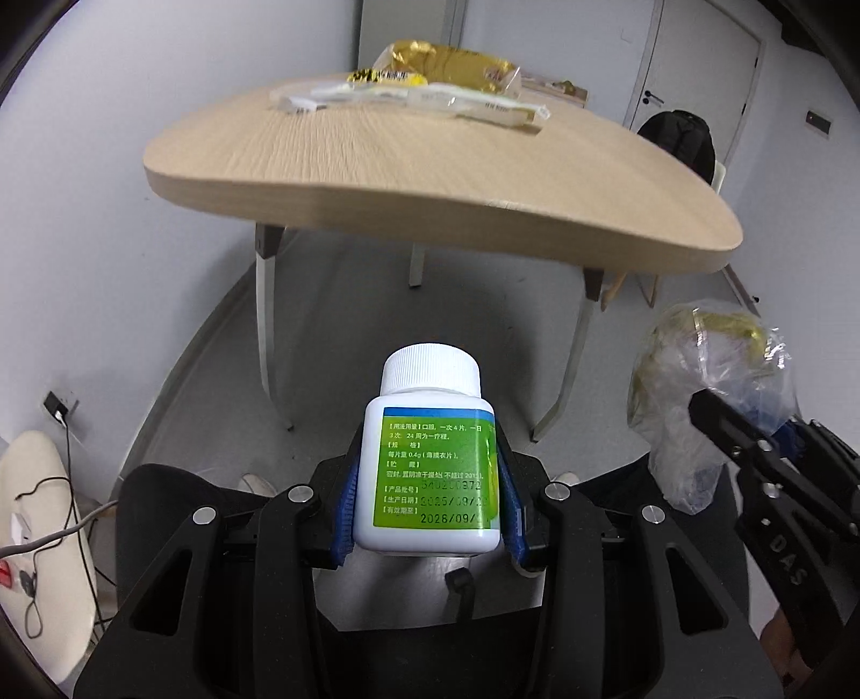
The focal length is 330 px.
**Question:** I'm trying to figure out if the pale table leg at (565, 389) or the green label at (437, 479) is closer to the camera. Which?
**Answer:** The green label

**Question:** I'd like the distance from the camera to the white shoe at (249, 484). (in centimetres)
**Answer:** 62.9 centimetres

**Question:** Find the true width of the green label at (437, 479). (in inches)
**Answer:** 1.2 inches

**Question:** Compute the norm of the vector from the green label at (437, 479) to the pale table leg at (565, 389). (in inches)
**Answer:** 24.5 inches

